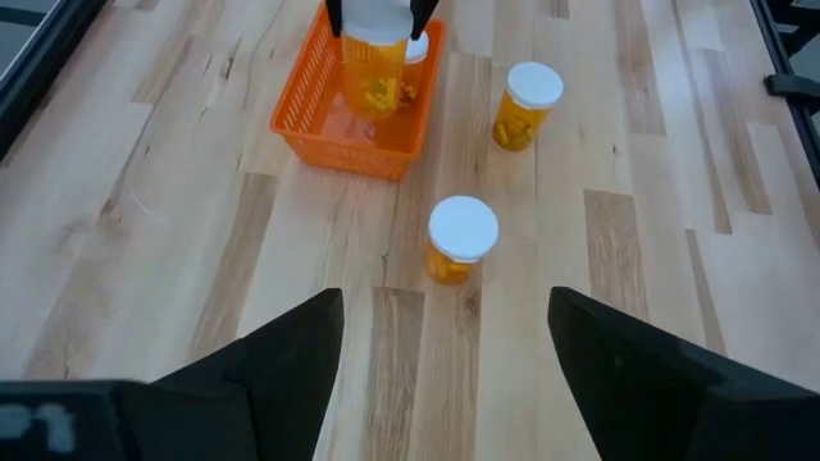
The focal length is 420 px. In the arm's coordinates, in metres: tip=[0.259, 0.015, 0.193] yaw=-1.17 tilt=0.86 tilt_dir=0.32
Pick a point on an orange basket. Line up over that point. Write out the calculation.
Orange basket: pixel (365, 154)
Spot straight below the gripper: (403, 405)
Offset right in the picture ≈ -0.032 m
Offset up in the picture ≈ 0.165 m
Picture right, in the arm's axes = (cos(yaw), sin(yaw)) = (cos(-1.17), sin(-1.17)) = (0.390, -0.921)
Picture up, in the arm's axes = (-sin(yaw), cos(yaw)) = (0.921, 0.390)
Move = offset right × picture right + offset up × picture up = -0.032 × (0.390, -0.921) + 0.165 × (0.921, 0.390) = (0.139, 0.094) m
Target = tip + move = (0.259, 0.015) + (0.139, 0.094) = (0.398, 0.109) m
Length of the move = √(0.139² + 0.094²) = 0.168 m
Lined up already (within 0.02 m)? 0.168 ≥ 0.02, so no
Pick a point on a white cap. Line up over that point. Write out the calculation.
White cap: pixel (463, 228)
Spot straight below the gripper: (403, 405)
Offset right in the picture ≈ 0.034 m
Offset up in the picture ≈ 0.098 m
Picture right, in the arm's axes = (cos(yaw), sin(yaw)) = (cos(-1.17), sin(-1.17)) = (0.390, -0.921)
Picture up, in the arm's axes = (-sin(yaw), cos(yaw)) = (0.921, 0.390)
Move = offset right × picture right + offset up × picture up = 0.034 × (0.390, -0.921) + 0.098 × (0.921, 0.390) = (0.104, 0.007) m
Target = tip + move = (0.259, 0.015) + (0.104, 0.007) = (0.363, 0.022) m
Length of the move = √(0.104² + 0.007²) = 0.104 m
Lined up already (within 0.02 m)? 0.104 ≥ 0.02, so no
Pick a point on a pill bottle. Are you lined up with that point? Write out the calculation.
Pill bottle: pixel (533, 91)
Spot straight below the gripper: (403, 405)
Offset right in the picture ≈ 0.097 m
Offset up in the picture ≈ 0.222 m
Picture right, in the arm's axes = (cos(yaw), sin(yaw)) = (cos(-1.17), sin(-1.17)) = (0.390, -0.921)
Picture up, in the arm's axes = (-sin(yaw), cos(yaw)) = (0.921, 0.390)
Move = offset right × picture right + offset up × picture up = 0.097 × (0.390, -0.921) + 0.222 × (0.921, 0.390) = (0.242, -0.003) m
Target = tip + move = (0.259, 0.015) + (0.242, -0.003) = (0.501, 0.012) m
Length of the move = √(0.242² + (-0.003)²) = 0.242 m
Lined up (within 0.02 m)? 0.242 ≥ 0.02, so no
